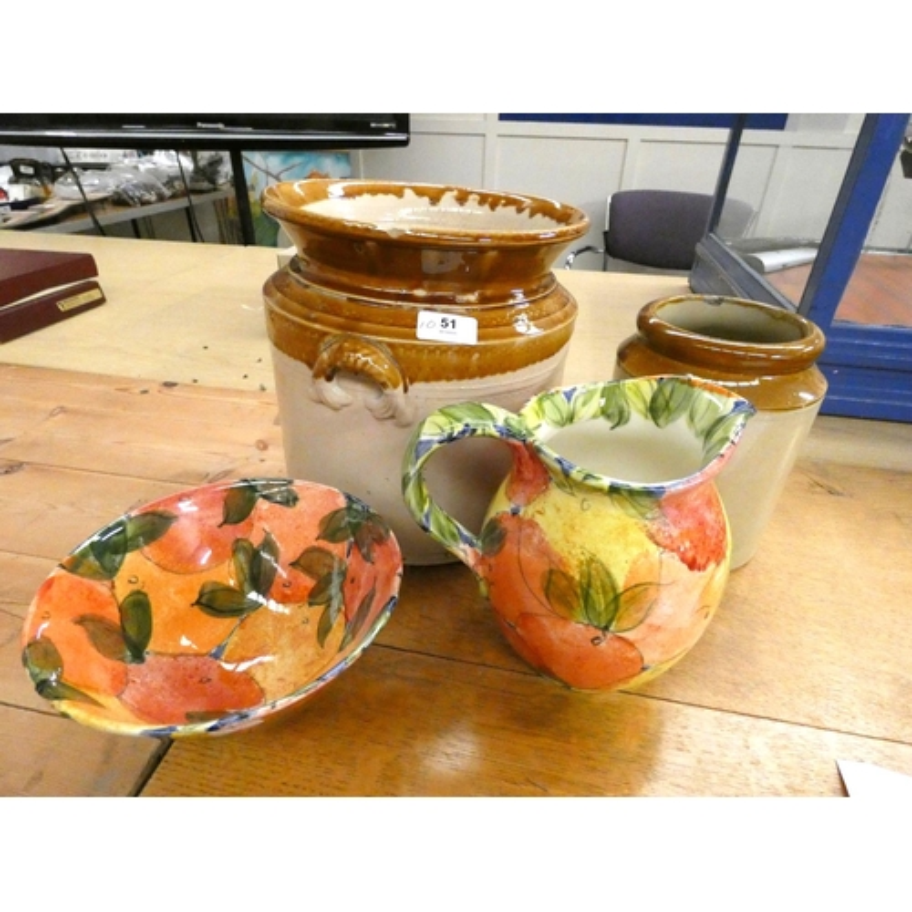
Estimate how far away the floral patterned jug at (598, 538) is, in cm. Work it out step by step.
Edges: (413, 518), (728, 520)
Real span ≈ 14.6 cm
Span in pixels = √((728 − 413)² + (520 − 518)²) = 315 px
Focal length ≈ 650 px
Distance from the camera = focal length × real span ÷ span in pixels = 650 × 14.6 ÷ 315 = 30.1 cm
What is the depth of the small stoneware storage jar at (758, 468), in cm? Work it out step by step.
Edges: (733, 296), (733, 570)
Real span ≈ 16.3 cm
Span in pixels = 570 − 296 = 274 px
Distance from the camera = focal length × real span ÷ span in pixels = 650 × 16.3 ÷ 274 = 38.7 cm
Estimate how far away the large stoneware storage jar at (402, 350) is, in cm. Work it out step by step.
Edges: (419, 183), (419, 565)
Real span ≈ 21.5 cm
Span in pixels = 565 − 183 = 382 px
Distance from the camera = focal length × real span ÷ span in pixels = 650 × 21.5 ÷ 382 = 36.6 cm
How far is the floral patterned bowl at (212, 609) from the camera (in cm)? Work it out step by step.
Edges: (38, 694), (386, 523)
Real span ≈ 21.5 cm
Span in pixels = √((386 − 38)² + (694 − 523)²) = 388 px
Distance from the camera = focal length × real span ÷ span in pixels = 650 × 21.5 ÷ 388 = 36.0 cm
